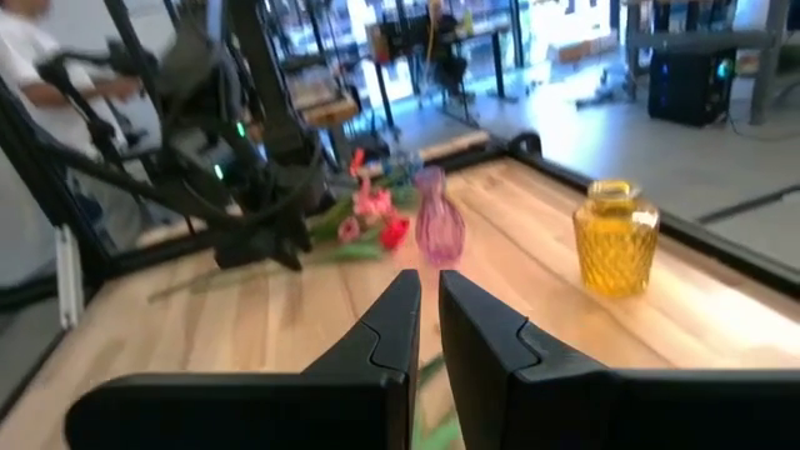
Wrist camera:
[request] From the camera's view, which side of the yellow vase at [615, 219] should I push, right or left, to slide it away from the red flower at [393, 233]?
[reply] left
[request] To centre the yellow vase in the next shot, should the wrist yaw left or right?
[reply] right
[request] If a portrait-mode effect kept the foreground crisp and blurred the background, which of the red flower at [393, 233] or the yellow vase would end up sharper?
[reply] the yellow vase
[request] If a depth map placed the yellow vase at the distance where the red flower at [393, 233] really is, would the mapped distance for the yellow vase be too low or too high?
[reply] too high
